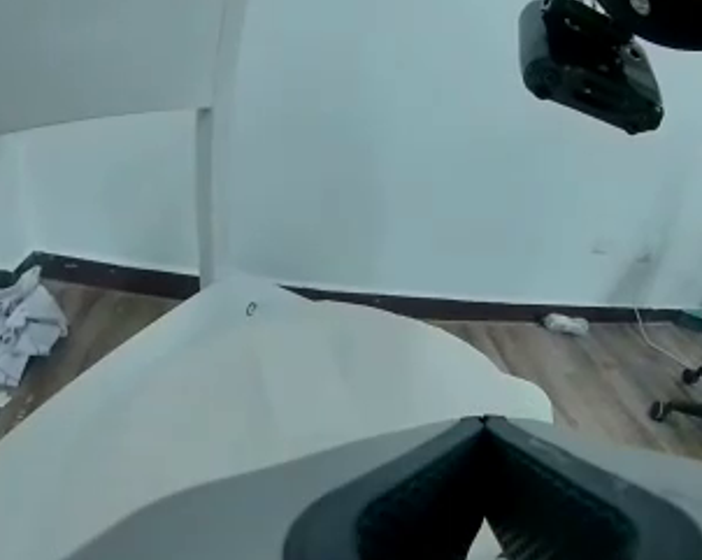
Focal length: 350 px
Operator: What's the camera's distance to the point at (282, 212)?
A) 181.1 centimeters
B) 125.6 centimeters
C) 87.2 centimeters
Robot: C
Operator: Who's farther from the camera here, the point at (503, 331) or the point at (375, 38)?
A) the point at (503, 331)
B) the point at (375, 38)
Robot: A
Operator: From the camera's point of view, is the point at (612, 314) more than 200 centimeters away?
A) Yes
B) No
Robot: B
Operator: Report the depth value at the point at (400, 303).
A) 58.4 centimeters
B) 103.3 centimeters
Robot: B
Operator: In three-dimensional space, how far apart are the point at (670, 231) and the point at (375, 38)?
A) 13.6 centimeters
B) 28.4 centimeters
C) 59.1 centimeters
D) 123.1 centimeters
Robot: D
